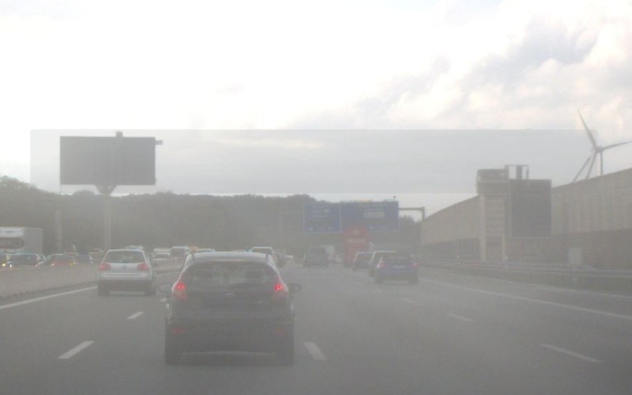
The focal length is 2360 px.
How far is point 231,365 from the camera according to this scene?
94.4 feet

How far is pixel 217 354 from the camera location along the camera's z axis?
28.9 metres

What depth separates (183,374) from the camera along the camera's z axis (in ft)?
90.6

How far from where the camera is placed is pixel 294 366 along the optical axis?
93.4 ft

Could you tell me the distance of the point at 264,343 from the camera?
28.3 meters

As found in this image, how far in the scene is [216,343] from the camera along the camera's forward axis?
28318 mm

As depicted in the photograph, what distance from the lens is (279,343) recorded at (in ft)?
92.9
